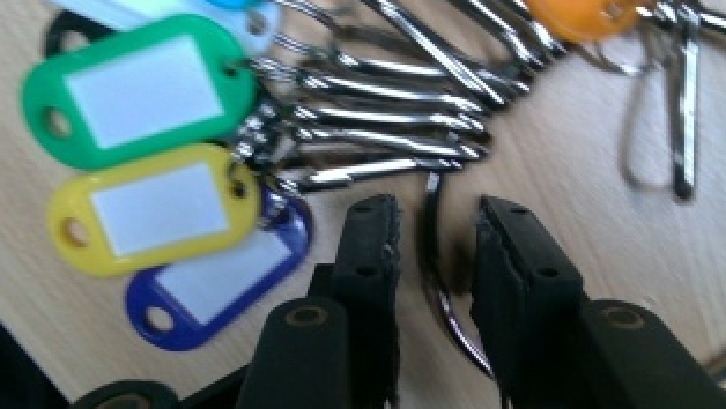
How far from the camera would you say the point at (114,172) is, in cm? ~10.7 centimeters
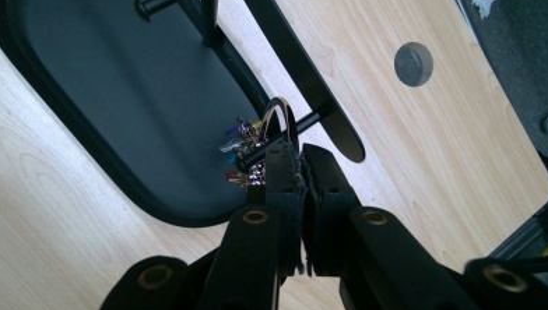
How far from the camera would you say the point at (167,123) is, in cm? ~29.2 centimeters
